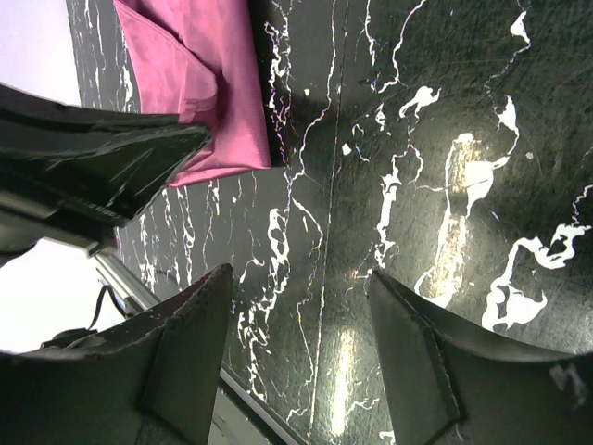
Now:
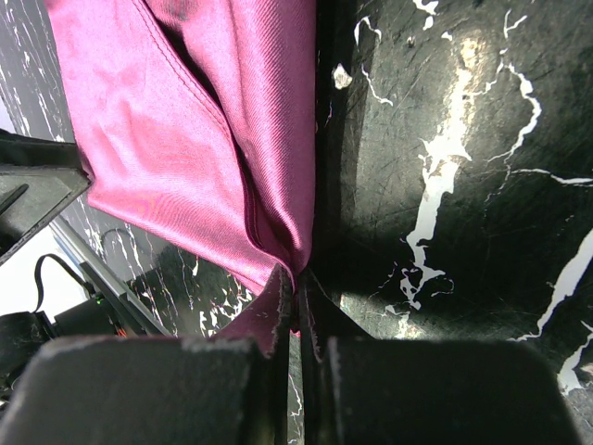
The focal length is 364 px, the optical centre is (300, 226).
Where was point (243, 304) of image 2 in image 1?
[277, 296]
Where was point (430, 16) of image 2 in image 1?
[382, 125]
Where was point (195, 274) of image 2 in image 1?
[241, 281]
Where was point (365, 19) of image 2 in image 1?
[357, 125]
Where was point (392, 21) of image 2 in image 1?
[368, 126]
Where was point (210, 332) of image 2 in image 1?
[246, 329]
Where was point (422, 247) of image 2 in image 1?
[384, 231]
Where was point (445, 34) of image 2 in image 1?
[388, 132]
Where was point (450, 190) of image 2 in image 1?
[394, 199]
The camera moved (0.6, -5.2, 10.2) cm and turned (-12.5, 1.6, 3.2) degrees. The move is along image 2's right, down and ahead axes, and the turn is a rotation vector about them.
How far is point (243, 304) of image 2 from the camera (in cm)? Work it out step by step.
Same point in image 1: (277, 296)
Lens distortion: small
With the camera's turn undone = (277, 296) rotated by (12.5, -1.6, -3.2) degrees = (269, 217)
Disparity in y = 217 − 304 = -87 px
Pixels from centre = 217 − 226 = -9 px
Depth = (focal length × move down − pixels from centre × move ahead) ÷ disparity = (364 × (-5.2) − (-9) × 10.2) ÷ (-87) = (-1892.8 − (-91.8)) ÷ (-87) = -1801 ÷ (-87) = 20.7 cm
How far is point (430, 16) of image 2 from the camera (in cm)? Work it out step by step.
Same point in image 1: (382, 125)
Lens distortion: small
With the camera's turn undone = (382, 125) rotated by (12.5, -1.6, -3.2) degrees = (370, 29)
Disparity in x = 370 − 430 = -60 px
Pixels from centre = 370 − 300 = 70 px
Depth = (focal length × move right − pixels from centre × move ahead) ÷ disparity = (364 × 0.6 − 70 × 10.2) ÷ (-60) = (218.4 − 714) ÷ (-60) = -495.6 ÷ (-60) = 8.3 cm
